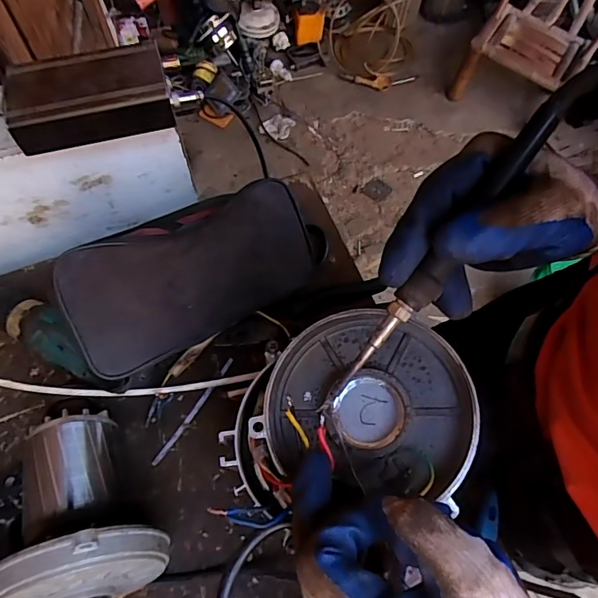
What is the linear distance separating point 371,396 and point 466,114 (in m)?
1.60

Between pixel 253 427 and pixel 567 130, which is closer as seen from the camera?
pixel 253 427

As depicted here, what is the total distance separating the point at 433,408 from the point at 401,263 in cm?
11.5

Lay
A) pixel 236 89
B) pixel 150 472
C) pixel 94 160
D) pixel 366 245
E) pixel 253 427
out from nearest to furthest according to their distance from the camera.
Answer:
1. pixel 253 427
2. pixel 150 472
3. pixel 94 160
4. pixel 366 245
5. pixel 236 89

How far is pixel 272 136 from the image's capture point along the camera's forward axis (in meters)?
1.59

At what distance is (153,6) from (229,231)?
171.4 cm

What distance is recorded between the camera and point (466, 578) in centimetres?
17.8

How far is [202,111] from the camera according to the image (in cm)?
160.7

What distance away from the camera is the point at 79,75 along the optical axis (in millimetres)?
438

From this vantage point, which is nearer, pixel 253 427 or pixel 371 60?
pixel 253 427

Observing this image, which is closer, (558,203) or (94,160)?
(558,203)

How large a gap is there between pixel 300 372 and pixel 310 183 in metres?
0.31

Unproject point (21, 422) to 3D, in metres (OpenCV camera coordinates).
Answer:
(-0.274, 0.123, 0.446)

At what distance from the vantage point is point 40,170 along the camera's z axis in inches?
18.31

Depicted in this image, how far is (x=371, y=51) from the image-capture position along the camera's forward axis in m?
1.77

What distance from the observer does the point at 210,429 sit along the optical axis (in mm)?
447

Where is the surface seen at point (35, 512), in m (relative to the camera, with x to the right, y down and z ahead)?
(-0.196, 0.159, 0.332)

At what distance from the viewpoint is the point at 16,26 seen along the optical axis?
28.88 inches

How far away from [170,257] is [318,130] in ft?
4.43

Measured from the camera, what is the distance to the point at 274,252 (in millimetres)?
456

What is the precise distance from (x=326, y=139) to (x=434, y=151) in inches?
14.55

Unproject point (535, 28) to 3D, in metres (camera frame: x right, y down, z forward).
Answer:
(0.791, -0.902, 1.560)

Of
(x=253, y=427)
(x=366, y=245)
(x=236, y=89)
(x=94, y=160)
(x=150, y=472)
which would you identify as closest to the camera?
(x=253, y=427)
